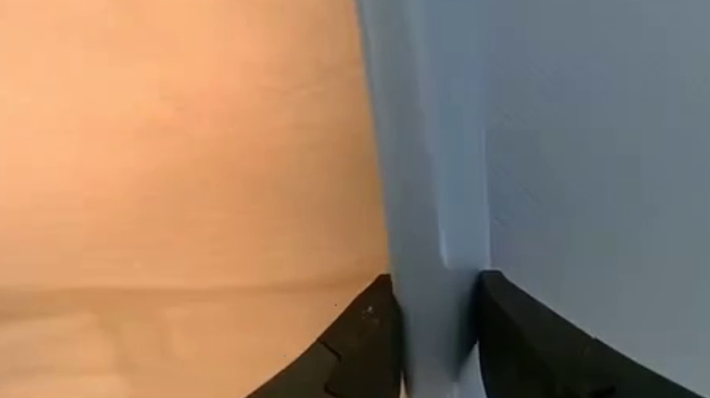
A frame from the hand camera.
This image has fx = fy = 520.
(1) How far away does the point at 16,376 sit from the point where this was shot?
Solution: Roughly 5.3 inches.
(2) Estimate, in the real 3D scene, the distance from the point at 663,368 to the point at 16,376.
Solution: Roughly 6.2 inches.
(3) Work out how far the point at 242,97 is from the camera's viewpoint.
Solution: Roughly 4.2 inches.
(4) Along the viewing direction, how far away is the point at 545,333?
Solution: Roughly 2.9 inches.
(5) Looking at this photo, would you say the point at 308,295 is nearer to the camera than the point at 375,298?
Solution: No.
